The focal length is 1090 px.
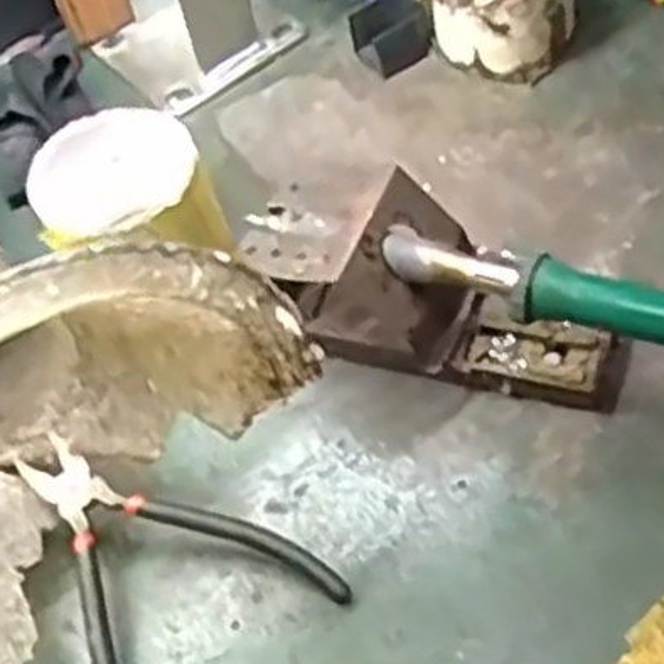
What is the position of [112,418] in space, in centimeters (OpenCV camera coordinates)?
(-9.8, 3.9, 49.5)

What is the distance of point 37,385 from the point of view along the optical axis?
51.9 cm

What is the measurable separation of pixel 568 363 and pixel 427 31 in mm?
249

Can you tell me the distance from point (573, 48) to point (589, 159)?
9.9cm

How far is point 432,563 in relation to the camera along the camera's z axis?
47.2 centimetres

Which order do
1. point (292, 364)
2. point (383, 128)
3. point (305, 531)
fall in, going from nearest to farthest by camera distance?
point (292, 364)
point (305, 531)
point (383, 128)

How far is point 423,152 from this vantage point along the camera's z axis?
612 mm

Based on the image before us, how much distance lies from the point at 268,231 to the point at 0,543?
0.183m

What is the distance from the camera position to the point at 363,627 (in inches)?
18.19

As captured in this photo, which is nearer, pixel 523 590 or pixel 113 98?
pixel 523 590

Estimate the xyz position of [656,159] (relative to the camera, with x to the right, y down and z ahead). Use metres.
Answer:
(0.174, -0.093, 0.579)

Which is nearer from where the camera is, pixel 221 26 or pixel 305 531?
pixel 305 531

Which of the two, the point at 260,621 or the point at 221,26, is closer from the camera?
the point at 260,621

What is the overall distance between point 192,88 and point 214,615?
1.088ft

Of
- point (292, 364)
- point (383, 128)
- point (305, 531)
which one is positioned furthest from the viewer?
point (383, 128)

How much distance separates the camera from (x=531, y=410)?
1.661 feet

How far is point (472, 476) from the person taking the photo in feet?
1.615

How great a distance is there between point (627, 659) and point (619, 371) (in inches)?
5.40

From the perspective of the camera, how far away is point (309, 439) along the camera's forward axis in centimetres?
51.8

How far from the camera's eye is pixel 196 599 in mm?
476

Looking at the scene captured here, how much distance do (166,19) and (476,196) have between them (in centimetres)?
23.5

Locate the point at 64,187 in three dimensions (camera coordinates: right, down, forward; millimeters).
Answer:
(-128, -69, 542)

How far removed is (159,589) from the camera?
1.599 ft
